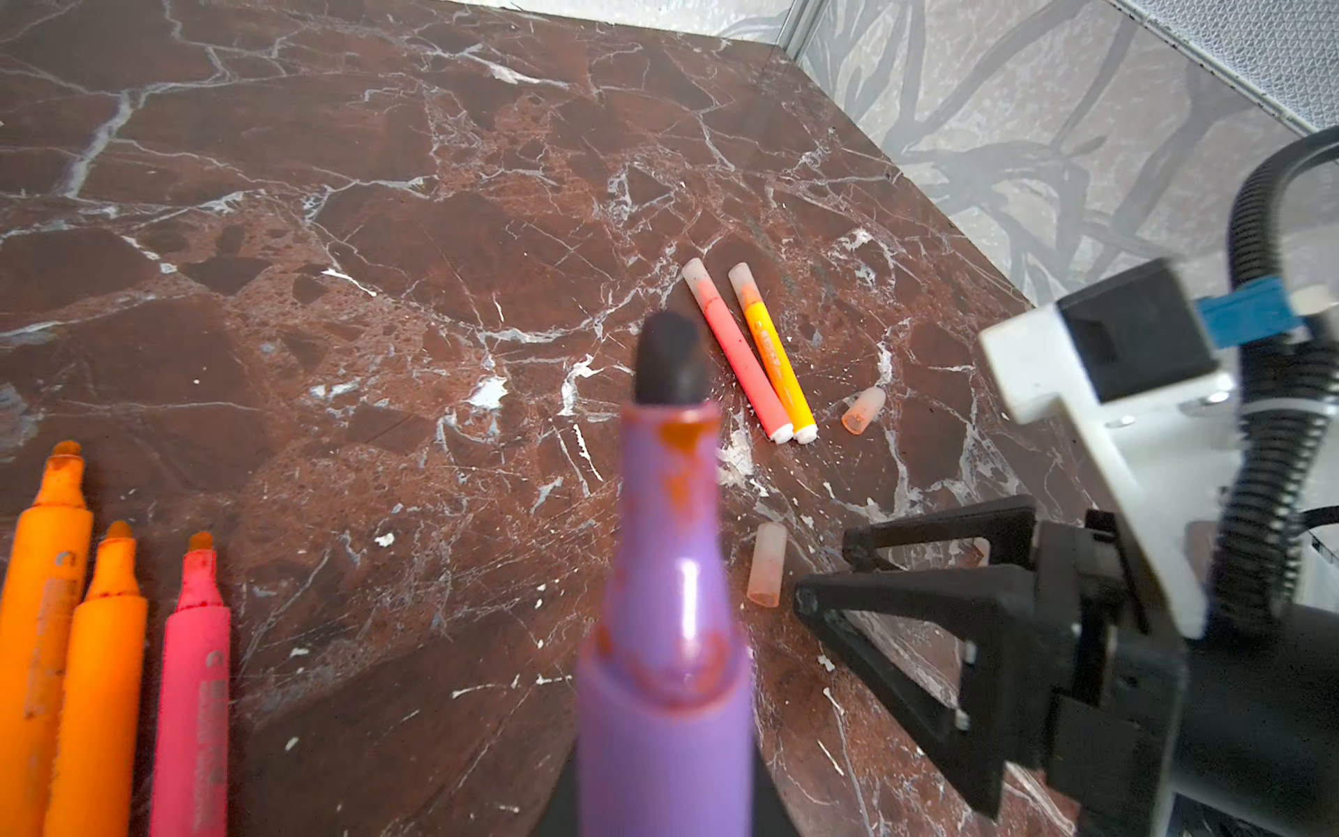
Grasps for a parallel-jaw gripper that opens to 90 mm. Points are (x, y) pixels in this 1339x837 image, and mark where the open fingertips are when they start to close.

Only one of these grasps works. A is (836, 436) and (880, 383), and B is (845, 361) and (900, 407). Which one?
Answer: A

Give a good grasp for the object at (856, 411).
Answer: [[842, 390], [883, 430]]

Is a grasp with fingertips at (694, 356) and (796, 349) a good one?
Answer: Yes

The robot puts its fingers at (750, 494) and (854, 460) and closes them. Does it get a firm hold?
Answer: No

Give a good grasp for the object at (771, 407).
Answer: [[691, 353], [796, 345]]

